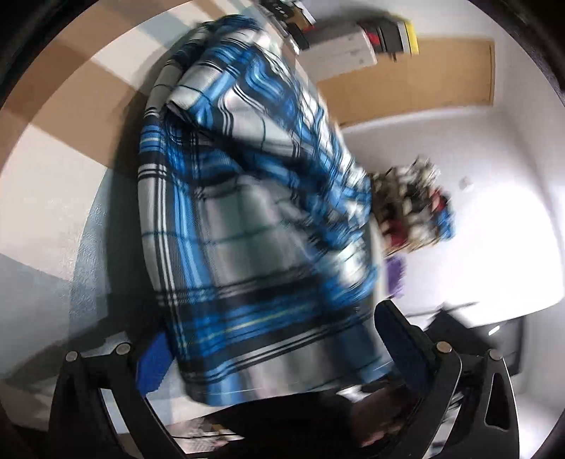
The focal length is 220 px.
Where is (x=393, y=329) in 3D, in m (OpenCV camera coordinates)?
(0.049, 0.041, 0.082)

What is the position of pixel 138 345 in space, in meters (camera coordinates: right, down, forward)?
(-0.054, 0.040, 0.060)

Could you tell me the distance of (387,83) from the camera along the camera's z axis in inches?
57.39

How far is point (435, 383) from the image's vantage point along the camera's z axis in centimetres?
4.5

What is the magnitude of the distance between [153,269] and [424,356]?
0.384 ft

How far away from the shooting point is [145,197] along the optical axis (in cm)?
8.5

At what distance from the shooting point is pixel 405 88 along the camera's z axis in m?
1.46

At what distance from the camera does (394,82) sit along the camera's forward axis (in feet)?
4.71

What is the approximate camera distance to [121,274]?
3.44 inches

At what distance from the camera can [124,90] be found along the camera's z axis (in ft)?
0.27

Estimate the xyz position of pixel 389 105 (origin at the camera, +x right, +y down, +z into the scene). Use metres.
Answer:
(1.049, -1.321, 1.684)

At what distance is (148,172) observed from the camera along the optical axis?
0.09m

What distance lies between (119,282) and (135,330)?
2.7 cm

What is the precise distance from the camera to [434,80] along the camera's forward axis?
49.85 inches
